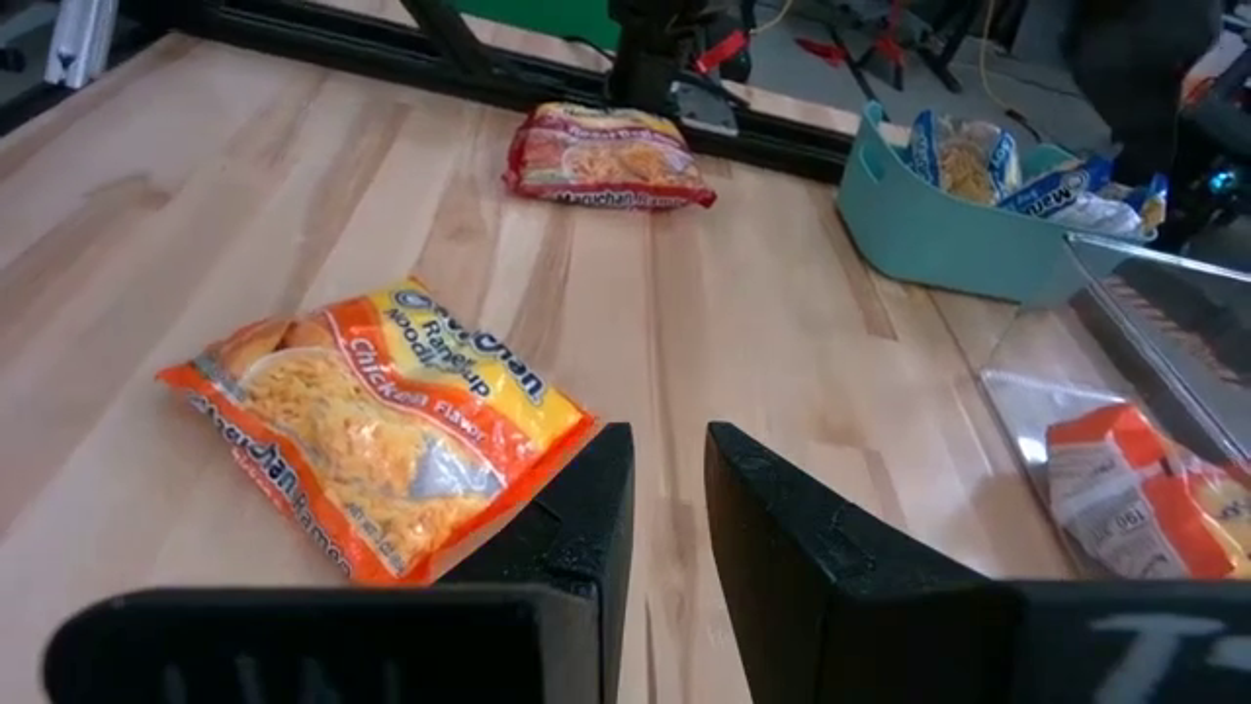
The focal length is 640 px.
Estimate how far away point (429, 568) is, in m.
0.226
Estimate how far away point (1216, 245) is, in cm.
280.9
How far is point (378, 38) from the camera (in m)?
0.512
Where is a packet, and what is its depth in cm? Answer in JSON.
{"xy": [397, 431], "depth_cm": 23.6}
